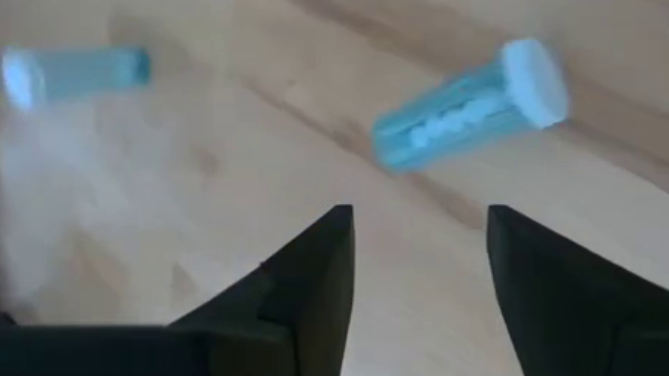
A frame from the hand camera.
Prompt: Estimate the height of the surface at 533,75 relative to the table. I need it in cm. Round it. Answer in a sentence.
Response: Measured up from the table, the surface at 533,75 is at 2 cm.

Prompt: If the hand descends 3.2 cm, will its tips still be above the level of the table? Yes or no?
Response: yes

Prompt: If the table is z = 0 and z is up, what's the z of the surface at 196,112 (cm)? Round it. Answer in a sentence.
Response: Measured up from the table, the surface at 196,112 is at 0 cm.

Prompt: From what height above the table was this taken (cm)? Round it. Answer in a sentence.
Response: The camera is 16 cm above the table.

